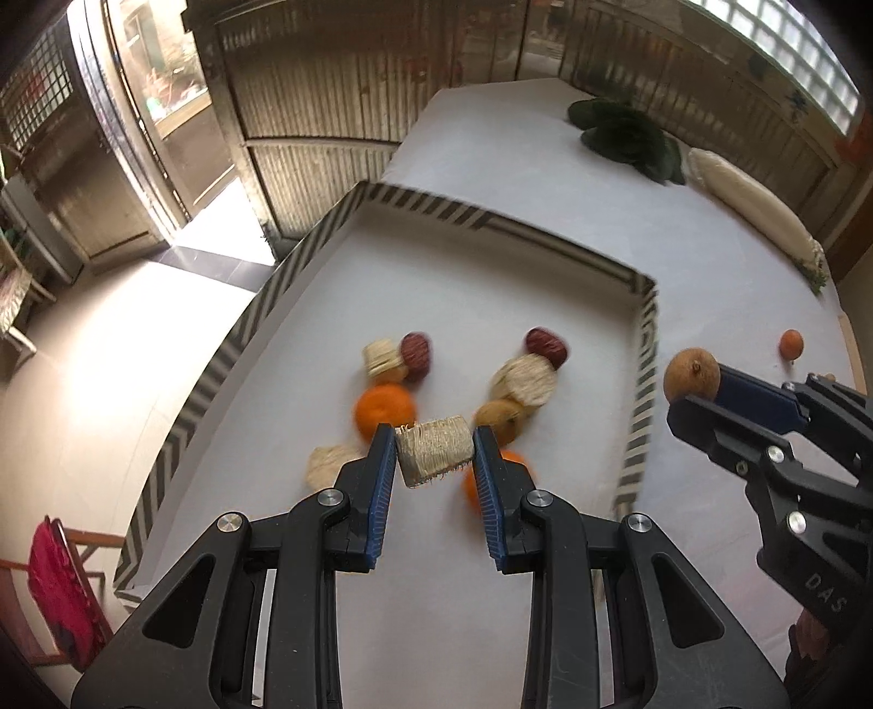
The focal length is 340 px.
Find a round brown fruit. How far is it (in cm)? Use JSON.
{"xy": [540, 341], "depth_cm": 18.2}
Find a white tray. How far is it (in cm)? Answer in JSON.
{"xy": [435, 626], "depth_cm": 12.7}
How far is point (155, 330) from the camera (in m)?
1.099
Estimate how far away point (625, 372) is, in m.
0.191
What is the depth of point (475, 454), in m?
0.108
